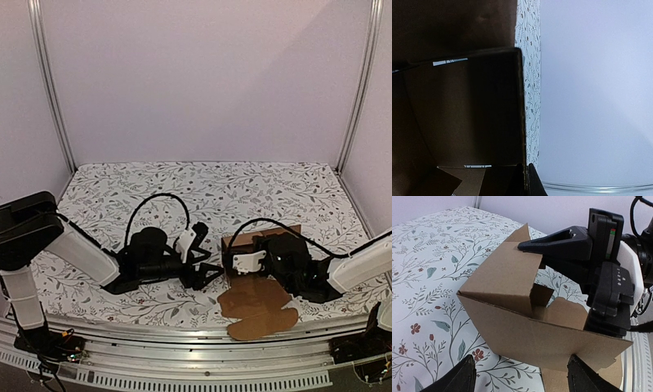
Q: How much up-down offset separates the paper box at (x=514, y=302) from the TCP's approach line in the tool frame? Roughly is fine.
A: Up 4 centimetres
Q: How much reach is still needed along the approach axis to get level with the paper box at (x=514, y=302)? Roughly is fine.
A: Around 2 centimetres
